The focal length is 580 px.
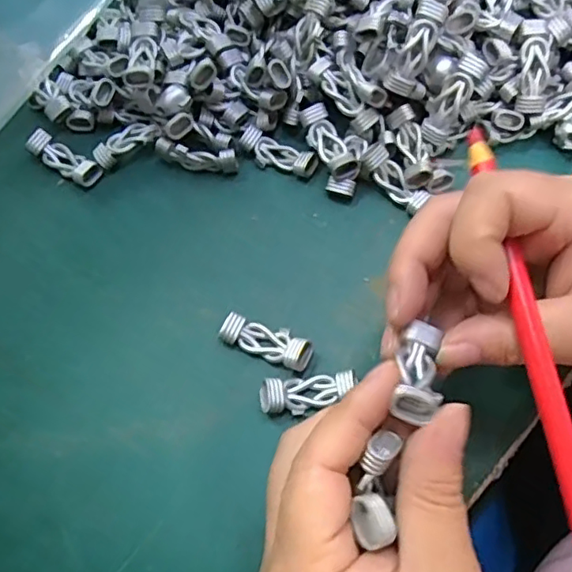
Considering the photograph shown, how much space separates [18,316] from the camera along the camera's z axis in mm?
295

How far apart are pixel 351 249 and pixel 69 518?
18.4 cm

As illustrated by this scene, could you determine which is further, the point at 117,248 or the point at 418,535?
the point at 117,248

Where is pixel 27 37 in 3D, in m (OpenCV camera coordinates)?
(-0.163, -0.157, 0.367)

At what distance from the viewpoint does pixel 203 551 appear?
0.803 feet

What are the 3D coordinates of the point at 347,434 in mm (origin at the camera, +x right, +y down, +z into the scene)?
(19, 46, 180)

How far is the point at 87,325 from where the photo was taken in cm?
29.1

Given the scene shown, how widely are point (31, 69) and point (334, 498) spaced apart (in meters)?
0.312

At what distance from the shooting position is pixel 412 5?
0.323 meters

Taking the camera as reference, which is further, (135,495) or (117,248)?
(117,248)

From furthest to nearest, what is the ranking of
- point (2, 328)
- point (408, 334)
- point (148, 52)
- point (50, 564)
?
point (148, 52) → point (2, 328) → point (50, 564) → point (408, 334)

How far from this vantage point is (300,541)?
0.168 m

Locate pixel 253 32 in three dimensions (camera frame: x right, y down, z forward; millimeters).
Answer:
(-20, -151, 346)

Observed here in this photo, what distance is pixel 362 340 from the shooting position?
0.284m

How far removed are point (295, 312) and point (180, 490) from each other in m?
0.099

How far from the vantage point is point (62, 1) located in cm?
37.7

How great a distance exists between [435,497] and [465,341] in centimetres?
5.9

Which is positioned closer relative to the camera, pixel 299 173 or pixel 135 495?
pixel 135 495

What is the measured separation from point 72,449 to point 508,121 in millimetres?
278

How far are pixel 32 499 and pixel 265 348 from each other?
0.405ft

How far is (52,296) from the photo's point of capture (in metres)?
0.299

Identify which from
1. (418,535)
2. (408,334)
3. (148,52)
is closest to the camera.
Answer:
(418,535)

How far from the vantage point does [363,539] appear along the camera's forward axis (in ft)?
0.572
